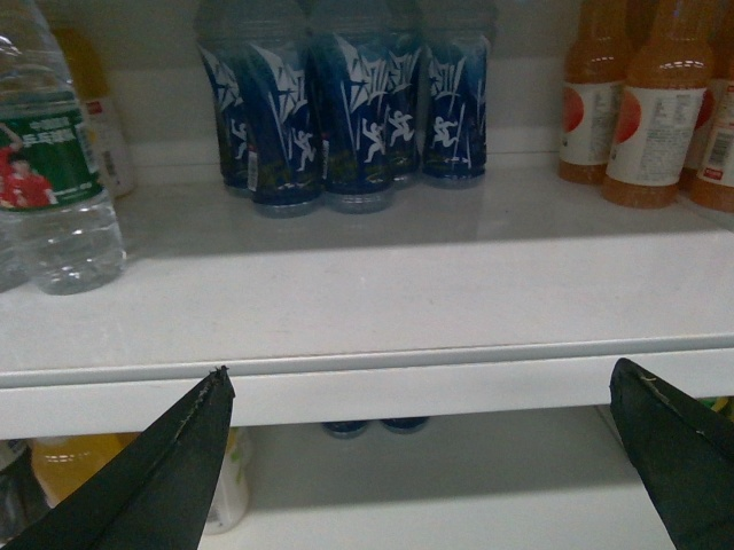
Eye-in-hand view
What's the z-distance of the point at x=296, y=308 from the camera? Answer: 30.0cm
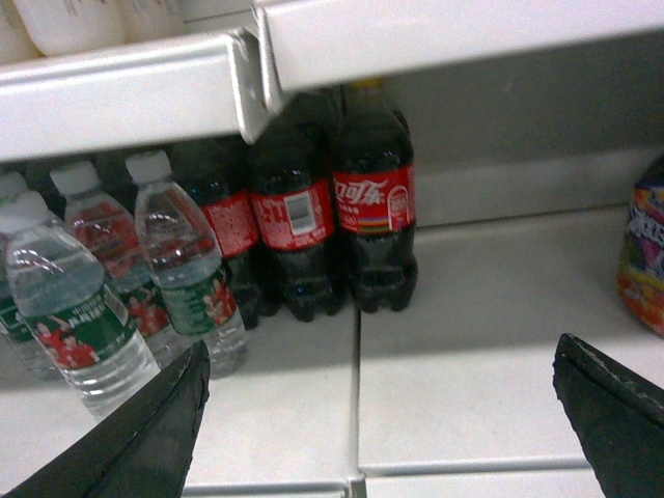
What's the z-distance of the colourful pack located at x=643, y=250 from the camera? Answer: 35.4cm
